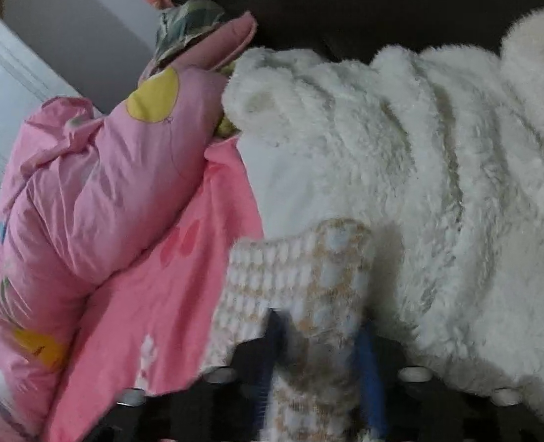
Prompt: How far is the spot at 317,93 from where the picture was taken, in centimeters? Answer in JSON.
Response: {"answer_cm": 16.0}

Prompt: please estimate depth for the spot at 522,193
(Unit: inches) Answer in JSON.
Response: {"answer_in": 3.0}

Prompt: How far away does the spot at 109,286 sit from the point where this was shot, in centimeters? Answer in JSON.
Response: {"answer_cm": 41.6}

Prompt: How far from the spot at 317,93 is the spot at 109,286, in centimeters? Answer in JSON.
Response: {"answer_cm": 41.3}

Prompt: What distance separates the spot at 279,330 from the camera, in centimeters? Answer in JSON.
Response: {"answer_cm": 10.4}

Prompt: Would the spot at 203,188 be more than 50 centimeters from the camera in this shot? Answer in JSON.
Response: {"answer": false}

